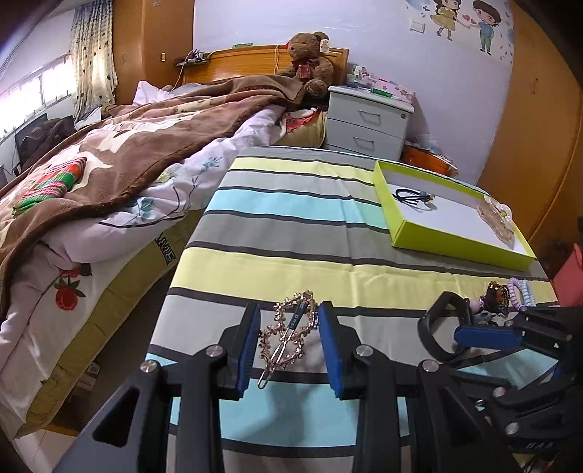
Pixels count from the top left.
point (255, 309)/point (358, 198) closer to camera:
Point (255, 309).
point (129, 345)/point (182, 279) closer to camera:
Point (182, 279).
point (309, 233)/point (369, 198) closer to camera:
Point (309, 233).
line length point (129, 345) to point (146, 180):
38 centimeters.
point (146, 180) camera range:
37 centimeters.
